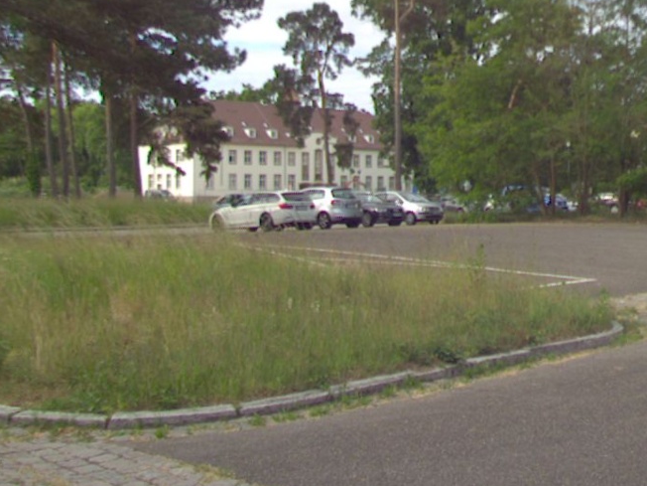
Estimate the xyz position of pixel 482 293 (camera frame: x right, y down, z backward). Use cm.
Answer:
(168, 52, -1026)

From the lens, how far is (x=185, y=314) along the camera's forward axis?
30.1 ft

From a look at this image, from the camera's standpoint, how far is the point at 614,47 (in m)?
37.4

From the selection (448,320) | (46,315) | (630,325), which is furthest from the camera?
(630,325)

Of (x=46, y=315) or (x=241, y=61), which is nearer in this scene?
(x=46, y=315)

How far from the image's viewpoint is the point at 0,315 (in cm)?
909

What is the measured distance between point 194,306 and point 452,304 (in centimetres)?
261

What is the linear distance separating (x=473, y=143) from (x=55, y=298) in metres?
28.1

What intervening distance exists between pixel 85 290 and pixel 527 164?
26.8 metres

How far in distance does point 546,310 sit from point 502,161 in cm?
2683

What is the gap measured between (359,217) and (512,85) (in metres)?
8.25

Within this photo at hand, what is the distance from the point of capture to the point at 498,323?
31.0 feet

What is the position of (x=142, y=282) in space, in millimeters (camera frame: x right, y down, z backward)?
(-1872, 390, -10898)

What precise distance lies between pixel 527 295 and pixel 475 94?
29574mm

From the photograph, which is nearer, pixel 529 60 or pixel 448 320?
pixel 448 320

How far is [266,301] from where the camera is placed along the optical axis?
9668 millimetres

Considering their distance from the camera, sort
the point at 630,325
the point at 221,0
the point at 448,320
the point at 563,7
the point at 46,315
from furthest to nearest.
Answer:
the point at 563,7
the point at 221,0
the point at 630,325
the point at 46,315
the point at 448,320

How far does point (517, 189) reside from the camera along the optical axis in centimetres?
3836

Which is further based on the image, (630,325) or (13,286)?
(630,325)

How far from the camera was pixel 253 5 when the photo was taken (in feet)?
91.6

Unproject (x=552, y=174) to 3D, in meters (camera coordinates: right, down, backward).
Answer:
(8.86, -2.55, -37.40)

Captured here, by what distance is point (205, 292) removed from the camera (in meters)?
9.39

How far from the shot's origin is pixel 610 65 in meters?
33.9
